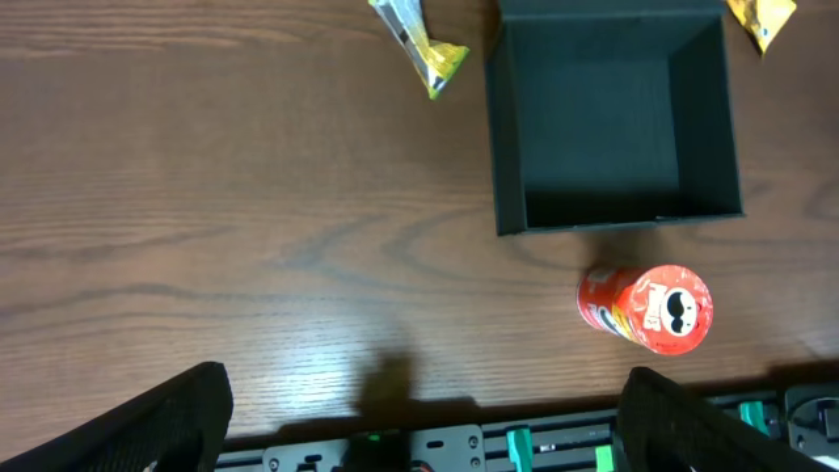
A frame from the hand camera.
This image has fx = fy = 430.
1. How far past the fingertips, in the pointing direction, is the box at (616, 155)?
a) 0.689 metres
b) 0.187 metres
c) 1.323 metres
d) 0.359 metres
d) 0.359 metres
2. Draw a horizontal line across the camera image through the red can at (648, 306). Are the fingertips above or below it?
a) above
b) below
b) below
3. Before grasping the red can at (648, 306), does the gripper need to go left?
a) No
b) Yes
a) No
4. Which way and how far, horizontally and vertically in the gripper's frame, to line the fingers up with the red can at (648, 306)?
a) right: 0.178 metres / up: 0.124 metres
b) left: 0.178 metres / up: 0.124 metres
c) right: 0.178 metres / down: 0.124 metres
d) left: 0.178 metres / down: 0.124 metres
c) right: 0.178 metres / down: 0.124 metres
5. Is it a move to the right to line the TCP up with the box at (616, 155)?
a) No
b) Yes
b) Yes
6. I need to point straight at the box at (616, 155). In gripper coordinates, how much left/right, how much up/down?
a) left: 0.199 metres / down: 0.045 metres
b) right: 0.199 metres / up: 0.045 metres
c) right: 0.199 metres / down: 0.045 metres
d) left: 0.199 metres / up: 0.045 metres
c) right: 0.199 metres / down: 0.045 metres
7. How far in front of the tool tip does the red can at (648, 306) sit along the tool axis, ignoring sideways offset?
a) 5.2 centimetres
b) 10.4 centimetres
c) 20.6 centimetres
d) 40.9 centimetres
c) 20.6 centimetres
